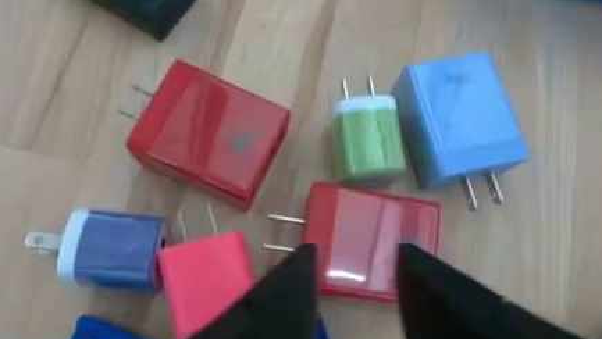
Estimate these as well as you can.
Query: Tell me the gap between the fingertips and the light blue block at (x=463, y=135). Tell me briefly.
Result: 10.9 cm away.
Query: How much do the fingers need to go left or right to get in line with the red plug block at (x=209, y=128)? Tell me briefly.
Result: Best guess: 5.2 cm left.
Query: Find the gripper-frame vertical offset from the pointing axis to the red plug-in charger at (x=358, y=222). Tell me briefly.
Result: You'd move 2.1 cm down.
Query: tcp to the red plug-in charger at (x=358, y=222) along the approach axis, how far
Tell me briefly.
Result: 6.5 cm.
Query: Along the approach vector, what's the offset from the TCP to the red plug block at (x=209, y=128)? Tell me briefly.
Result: 8.4 cm more.
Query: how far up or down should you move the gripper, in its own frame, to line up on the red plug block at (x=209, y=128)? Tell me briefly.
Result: Target offset 1.3 cm up.
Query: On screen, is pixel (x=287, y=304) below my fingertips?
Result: Yes.
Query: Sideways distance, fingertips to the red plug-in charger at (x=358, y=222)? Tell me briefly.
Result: Should be 0.7 cm right.
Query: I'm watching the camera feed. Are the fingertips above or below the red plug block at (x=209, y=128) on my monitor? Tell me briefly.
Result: In the 2D image, the fingertips are below the red plug block at (x=209, y=128).
